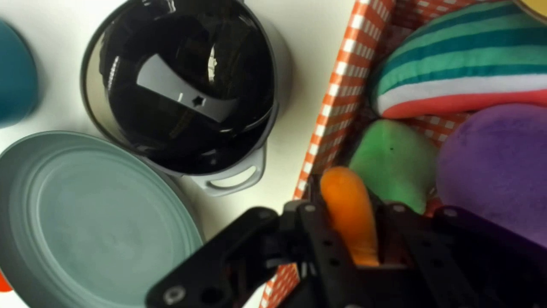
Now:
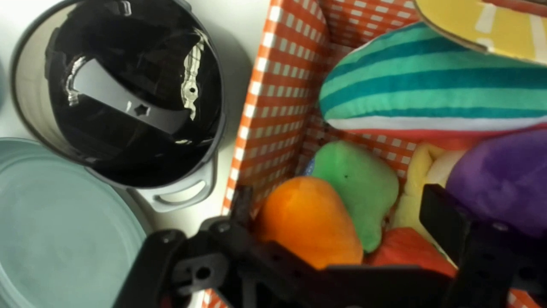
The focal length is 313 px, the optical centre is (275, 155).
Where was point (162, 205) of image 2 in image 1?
[213, 190]
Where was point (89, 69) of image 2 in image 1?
[151, 64]
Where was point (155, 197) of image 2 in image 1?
[207, 183]
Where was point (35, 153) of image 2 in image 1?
[80, 144]
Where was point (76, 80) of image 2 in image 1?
[139, 75]
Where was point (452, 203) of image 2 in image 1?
on the gripper
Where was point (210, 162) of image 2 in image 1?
[262, 148]
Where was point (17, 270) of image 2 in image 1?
[65, 255]
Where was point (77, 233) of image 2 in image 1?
[121, 219]
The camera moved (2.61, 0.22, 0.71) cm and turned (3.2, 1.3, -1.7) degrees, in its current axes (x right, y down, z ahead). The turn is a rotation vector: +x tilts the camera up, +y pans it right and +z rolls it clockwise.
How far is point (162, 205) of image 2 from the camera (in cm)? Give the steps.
Same point in image 1: (213, 190)
Lens distortion: small
Without the rotation = (213, 190) rotated by (-3.2, -1.3, 1.7) degrees = (204, 206)
Parallax in x = 204 - 162 = 42 px
Pixels from centre = 204 - 275 = -71 px
Depth = (focal length * move right - pixels from centre * move ahead) / parallax = (313 * 2.61 - (-71) * 0.71) / 42 = (816.93 - (-50.41)) / 42 = 867.34 / 42 = 20.7 cm
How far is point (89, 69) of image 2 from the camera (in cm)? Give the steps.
Same point in image 1: (151, 64)
Lens distortion: small
Without the rotation = (151, 64) rotated by (-3.2, -1.3, 1.7) degrees = (147, 78)
Parallax in x = 147 - 89 = 58 px
Pixels from centre = 147 - 275 = -128 px
Depth = (focal length * move right - pixels from centre * move ahead) / parallax = (313 * 2.61 - (-128) * 0.71) / 58 = (816.93 - (-90.88)) / 58 = 907.81 / 58 = 15.7 cm
